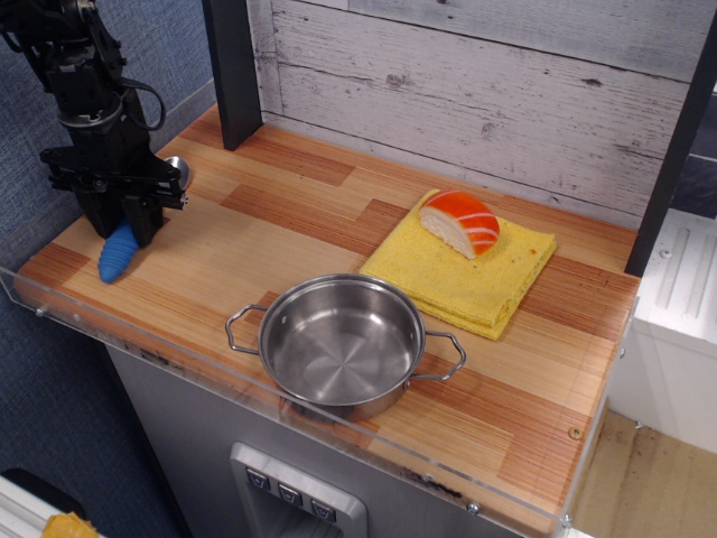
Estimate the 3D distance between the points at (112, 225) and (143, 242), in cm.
3.1
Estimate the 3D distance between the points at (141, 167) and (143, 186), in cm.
1.3
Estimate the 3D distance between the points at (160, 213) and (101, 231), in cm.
4.4
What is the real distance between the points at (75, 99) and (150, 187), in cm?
7.9
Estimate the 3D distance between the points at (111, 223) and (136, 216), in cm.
4.0
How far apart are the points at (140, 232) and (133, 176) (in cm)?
4.9
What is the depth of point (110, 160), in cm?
44.3
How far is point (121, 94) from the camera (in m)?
0.441
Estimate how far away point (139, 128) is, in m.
0.466
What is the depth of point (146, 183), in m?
0.463
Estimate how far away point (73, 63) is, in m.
0.399
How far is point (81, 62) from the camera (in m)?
0.400
